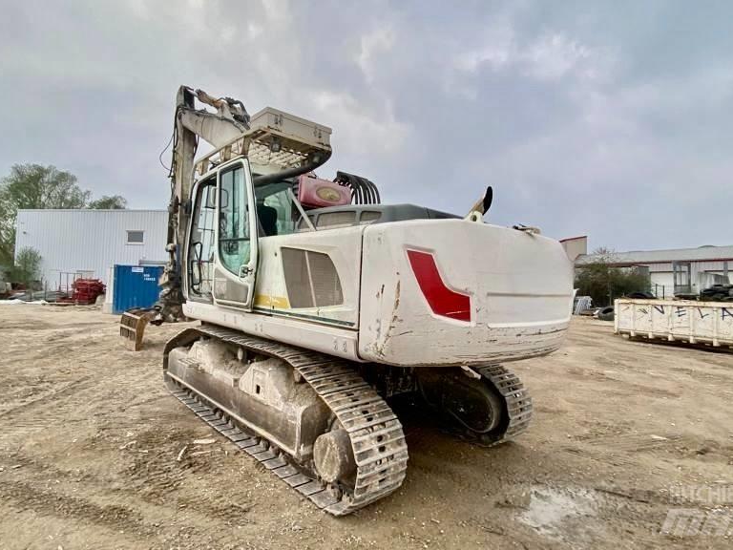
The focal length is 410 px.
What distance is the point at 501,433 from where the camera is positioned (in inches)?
147

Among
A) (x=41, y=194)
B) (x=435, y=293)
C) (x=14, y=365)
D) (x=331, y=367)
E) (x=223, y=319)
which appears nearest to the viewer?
(x=435, y=293)

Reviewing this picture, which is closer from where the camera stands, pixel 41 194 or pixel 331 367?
pixel 331 367

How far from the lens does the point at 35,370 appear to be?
21.6 feet

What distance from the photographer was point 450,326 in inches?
94.4

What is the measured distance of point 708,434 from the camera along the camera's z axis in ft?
15.1

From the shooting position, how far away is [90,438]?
12.6 ft

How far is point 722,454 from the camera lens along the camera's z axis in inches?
160

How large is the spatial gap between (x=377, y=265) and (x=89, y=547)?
227cm

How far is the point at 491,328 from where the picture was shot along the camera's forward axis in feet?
8.37

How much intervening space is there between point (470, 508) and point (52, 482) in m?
3.04

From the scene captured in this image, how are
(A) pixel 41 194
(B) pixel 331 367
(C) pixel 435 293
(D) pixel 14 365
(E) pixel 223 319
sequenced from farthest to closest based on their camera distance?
(A) pixel 41 194
(D) pixel 14 365
(E) pixel 223 319
(B) pixel 331 367
(C) pixel 435 293

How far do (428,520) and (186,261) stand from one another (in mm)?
3767

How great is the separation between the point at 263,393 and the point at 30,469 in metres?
1.88

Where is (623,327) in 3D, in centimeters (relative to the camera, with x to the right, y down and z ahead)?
(801, 162, 1299)

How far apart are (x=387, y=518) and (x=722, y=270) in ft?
124

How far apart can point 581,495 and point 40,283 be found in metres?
34.2

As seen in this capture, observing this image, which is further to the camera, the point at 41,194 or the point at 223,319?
the point at 41,194

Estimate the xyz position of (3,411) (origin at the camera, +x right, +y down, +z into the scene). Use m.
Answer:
(-4.06, 1.52, 4.58)

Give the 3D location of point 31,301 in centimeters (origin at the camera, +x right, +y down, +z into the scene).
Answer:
(-1919, 150, 2343)

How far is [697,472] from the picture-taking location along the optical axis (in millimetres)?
3646

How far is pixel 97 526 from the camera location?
2506 millimetres

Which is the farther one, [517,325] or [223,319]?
[223,319]
